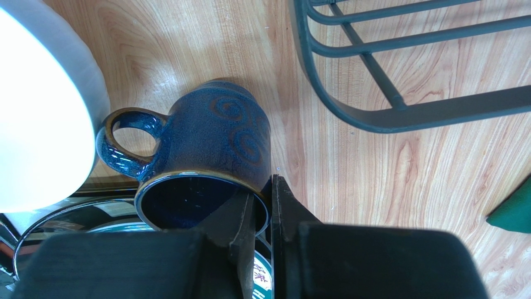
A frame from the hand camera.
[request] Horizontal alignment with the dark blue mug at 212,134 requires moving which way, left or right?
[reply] left
